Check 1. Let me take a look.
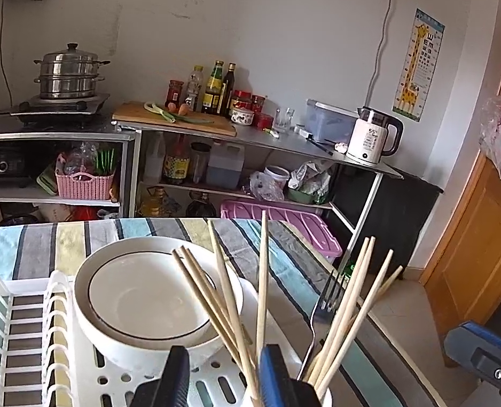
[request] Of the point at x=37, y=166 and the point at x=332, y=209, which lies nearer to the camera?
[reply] The point at x=37, y=166
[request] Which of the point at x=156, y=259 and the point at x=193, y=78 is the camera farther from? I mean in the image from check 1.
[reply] The point at x=193, y=78
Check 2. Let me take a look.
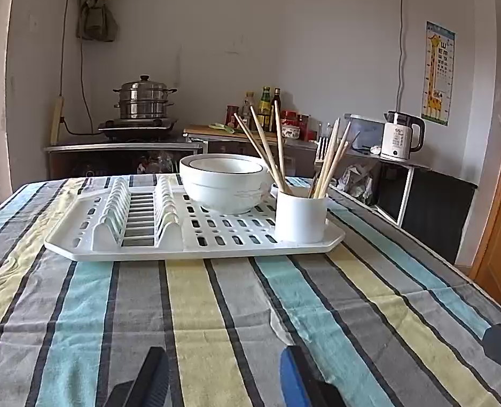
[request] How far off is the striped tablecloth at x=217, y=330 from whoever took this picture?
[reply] 0.25 m
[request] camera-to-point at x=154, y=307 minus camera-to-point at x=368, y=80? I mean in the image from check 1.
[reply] -1.34 m
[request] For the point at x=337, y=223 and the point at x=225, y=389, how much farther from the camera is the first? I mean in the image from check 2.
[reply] 0.36 m
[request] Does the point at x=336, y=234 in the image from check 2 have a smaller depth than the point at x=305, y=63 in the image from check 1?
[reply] Yep
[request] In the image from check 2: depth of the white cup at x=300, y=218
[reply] 0.41 m
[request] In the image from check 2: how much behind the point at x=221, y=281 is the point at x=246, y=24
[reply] 1.34 m
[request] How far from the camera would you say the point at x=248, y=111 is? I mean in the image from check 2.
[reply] 1.78 m
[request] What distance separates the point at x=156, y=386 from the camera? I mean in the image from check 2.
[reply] 0.09 m
